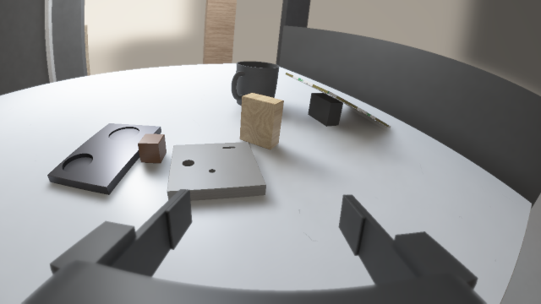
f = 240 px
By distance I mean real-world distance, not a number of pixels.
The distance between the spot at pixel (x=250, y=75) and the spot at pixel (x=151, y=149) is 249 mm.
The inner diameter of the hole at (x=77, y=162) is 45 mm.
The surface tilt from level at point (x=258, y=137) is 90°.
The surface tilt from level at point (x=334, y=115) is 90°.
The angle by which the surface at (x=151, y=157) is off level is 90°.
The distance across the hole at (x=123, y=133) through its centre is 49 mm.
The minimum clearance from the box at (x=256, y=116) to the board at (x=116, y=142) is 123 mm.
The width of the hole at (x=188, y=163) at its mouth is 14 mm.
